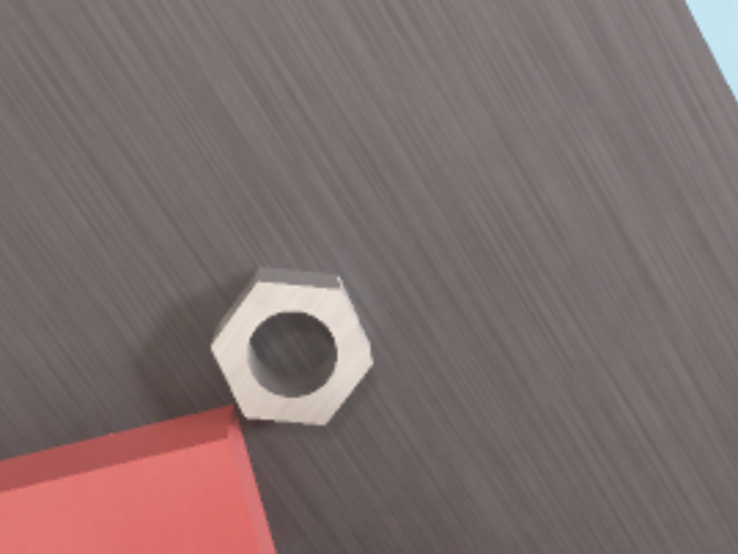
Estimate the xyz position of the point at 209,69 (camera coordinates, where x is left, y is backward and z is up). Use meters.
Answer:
(0.022, -0.149, 0.028)

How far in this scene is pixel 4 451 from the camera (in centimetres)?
15.8

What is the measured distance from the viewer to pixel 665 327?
0.16 metres

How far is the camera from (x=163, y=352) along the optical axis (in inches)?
6.17

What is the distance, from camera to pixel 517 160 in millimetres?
154

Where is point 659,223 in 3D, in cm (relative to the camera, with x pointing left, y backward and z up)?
(-4.1, -15.7, 0.7)

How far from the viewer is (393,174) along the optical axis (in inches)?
6.04

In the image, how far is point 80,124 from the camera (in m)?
0.15

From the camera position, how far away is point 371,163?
0.502 ft

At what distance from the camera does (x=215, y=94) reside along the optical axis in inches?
5.89

